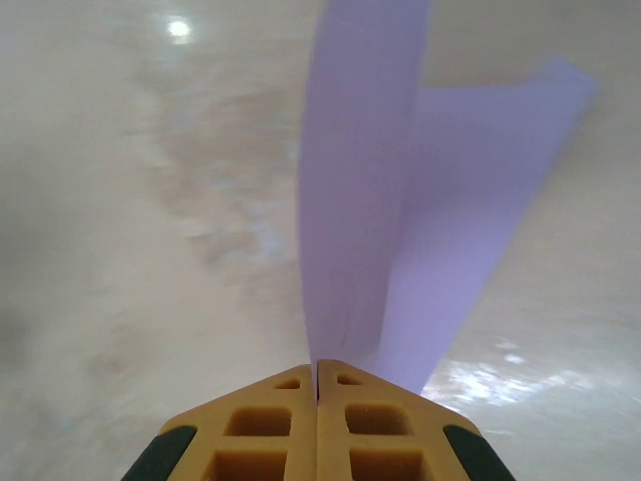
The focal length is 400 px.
Q: If I'm looking through this camera, how far away is point 150,296?
A: about 0.219 metres
Q: Along the camera's optical axis, how much farther is point 105,210 than point 470,32?
A: about 0.082 metres
Q: Which is nearer to the camera, would you say: point 210,349 or point 546,156?
A: point 546,156
